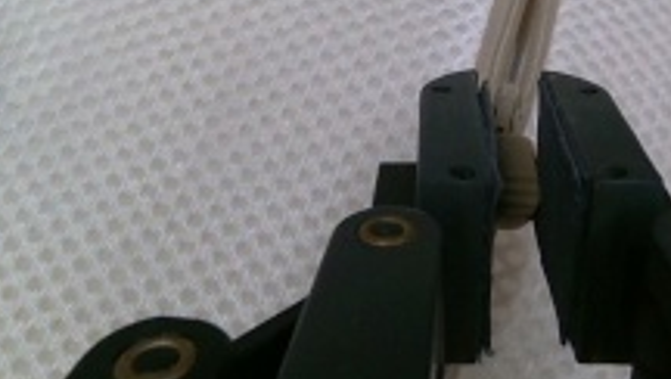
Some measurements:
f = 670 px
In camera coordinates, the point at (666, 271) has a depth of 0.066 m.
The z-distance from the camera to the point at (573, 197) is 0.079 m.
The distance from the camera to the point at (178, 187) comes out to 0.135 m.
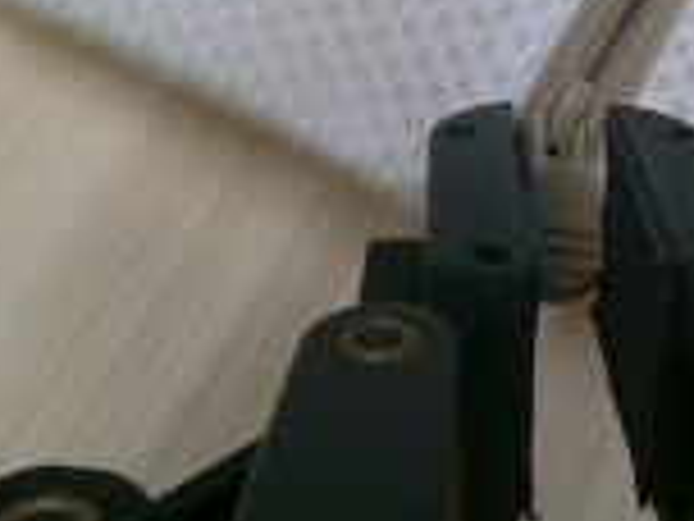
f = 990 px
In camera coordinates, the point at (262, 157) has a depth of 0.139 m.
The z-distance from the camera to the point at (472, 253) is 0.082 m.
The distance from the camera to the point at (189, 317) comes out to 0.133 m.
